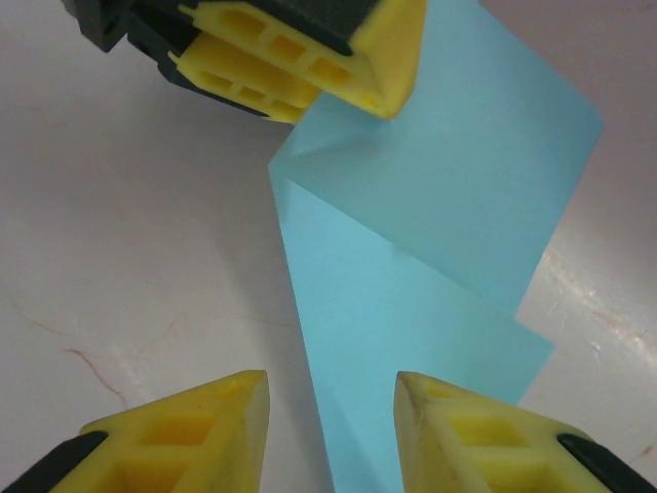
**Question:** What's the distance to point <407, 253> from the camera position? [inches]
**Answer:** 5.9

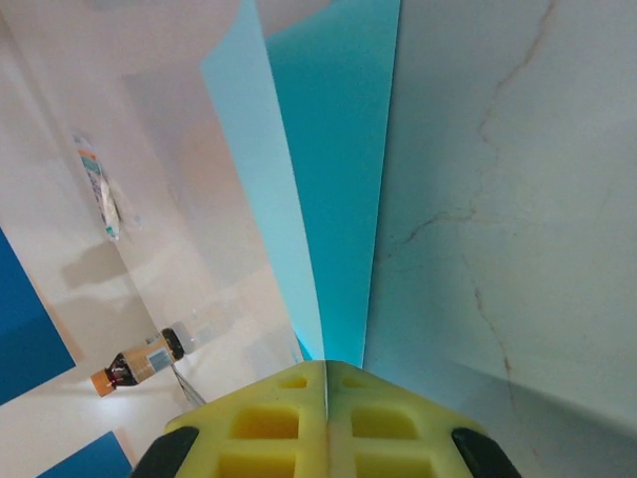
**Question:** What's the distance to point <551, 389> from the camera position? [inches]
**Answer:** 3.2

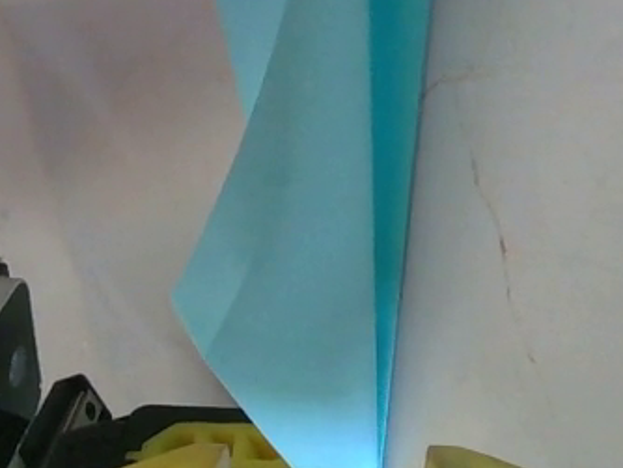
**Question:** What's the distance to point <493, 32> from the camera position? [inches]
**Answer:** 5.3

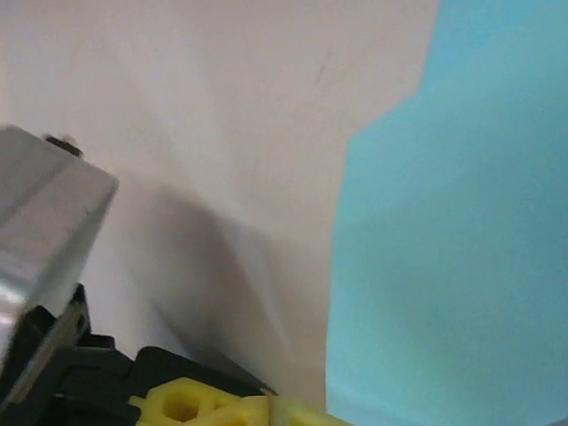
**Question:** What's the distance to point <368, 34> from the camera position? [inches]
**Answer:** 3.9

